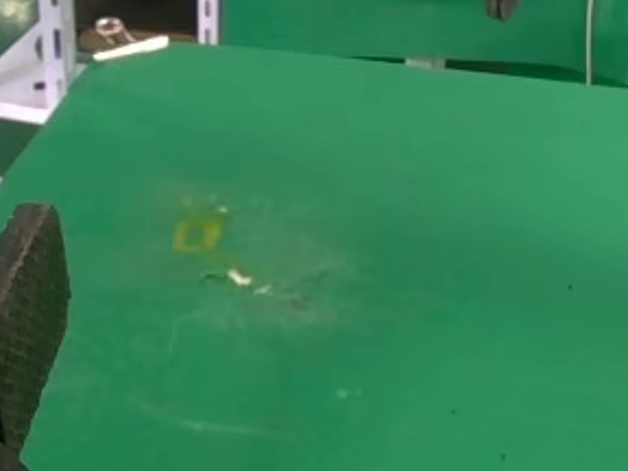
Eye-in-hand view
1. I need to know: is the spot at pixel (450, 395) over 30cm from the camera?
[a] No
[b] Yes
b
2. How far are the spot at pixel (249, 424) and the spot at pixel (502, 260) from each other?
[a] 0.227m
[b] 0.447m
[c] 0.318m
a
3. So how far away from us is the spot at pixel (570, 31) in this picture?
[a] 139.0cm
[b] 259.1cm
a
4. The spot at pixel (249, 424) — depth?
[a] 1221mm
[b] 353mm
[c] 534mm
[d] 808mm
c
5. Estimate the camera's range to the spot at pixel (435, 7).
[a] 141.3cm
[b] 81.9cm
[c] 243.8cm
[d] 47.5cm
a
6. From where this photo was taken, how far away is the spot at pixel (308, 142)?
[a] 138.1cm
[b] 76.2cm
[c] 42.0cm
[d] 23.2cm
b
